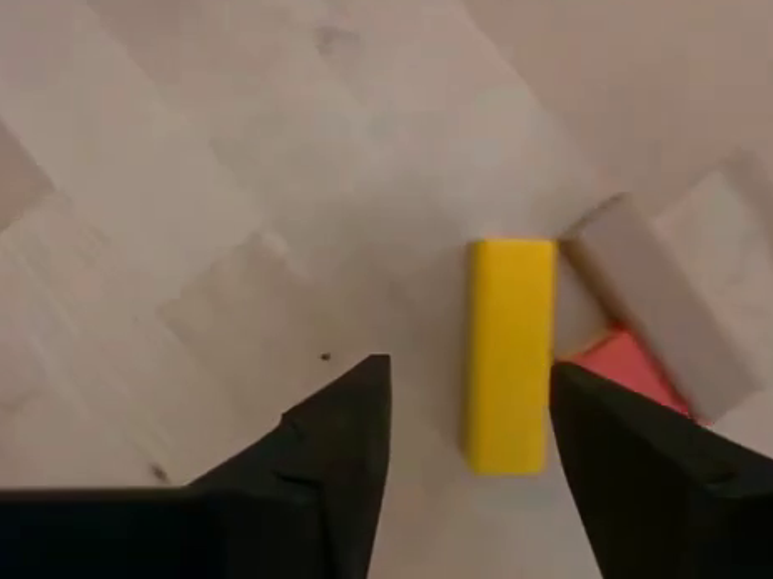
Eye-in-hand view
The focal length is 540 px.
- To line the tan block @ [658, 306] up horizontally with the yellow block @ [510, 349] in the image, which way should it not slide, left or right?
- Right
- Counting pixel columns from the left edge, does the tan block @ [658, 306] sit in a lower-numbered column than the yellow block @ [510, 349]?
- No
